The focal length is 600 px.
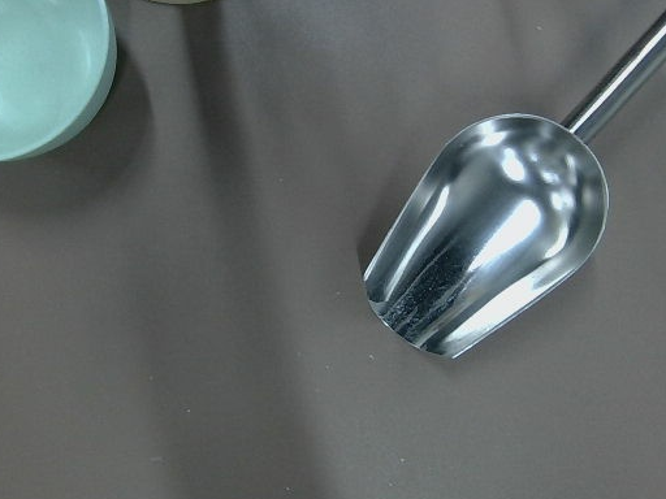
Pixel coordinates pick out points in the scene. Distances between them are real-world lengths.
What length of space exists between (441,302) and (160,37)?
23.8 cm

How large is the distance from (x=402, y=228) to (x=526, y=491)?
0.566 feet

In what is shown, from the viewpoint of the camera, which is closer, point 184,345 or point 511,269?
point 511,269

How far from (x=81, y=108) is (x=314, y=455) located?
0.780ft

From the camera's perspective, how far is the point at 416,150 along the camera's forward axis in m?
0.36

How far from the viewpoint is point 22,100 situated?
36.8 centimetres

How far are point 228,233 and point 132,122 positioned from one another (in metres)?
0.09

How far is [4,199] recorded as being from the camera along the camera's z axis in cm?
37.5

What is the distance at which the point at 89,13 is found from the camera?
1.148 ft

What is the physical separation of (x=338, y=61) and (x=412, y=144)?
0.227 feet

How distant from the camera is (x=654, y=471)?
0.36 meters

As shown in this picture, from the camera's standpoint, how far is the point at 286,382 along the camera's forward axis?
366mm

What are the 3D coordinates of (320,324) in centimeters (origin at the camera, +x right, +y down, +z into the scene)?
(-0.7, 4.5, 36.6)

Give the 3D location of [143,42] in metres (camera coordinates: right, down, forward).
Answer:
(-0.119, -0.130, 0.373)

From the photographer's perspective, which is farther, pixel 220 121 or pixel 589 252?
pixel 220 121

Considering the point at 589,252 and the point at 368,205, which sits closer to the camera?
the point at 589,252

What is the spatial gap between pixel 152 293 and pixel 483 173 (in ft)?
0.69

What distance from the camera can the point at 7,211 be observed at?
1.230 feet

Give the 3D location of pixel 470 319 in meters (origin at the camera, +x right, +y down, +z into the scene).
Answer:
(0.078, 0.039, 0.342)

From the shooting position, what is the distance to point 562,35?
0.36 metres

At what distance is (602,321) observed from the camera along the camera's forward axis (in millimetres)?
359
